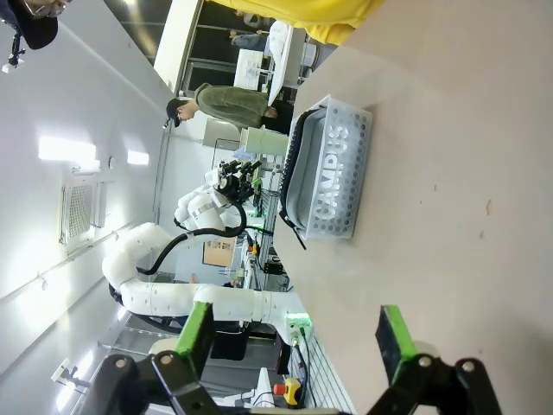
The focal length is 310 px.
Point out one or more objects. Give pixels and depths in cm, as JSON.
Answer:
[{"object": "basket", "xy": [341, 173], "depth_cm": 44.8}]

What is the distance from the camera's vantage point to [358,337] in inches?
17.36

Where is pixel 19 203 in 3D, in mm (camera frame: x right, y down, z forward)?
(-2533, -138, 2446)

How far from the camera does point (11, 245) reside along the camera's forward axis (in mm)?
2318

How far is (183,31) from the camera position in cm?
473.8

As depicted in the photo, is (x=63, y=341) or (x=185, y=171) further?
(x=185, y=171)

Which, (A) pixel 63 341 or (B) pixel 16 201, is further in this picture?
(A) pixel 63 341

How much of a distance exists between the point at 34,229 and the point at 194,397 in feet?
11.958

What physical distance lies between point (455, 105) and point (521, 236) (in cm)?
15.0

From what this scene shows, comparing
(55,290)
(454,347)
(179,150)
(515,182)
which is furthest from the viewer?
(179,150)

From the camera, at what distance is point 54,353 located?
9.196 feet

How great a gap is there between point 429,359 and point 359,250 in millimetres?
424

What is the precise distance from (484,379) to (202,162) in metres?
5.739

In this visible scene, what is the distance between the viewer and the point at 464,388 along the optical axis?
75 mm

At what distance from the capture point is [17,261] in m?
2.402

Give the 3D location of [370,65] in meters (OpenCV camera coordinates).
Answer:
(0.182, -0.281, 0.518)

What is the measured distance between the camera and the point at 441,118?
28.6 centimetres

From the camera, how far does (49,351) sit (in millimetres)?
2731
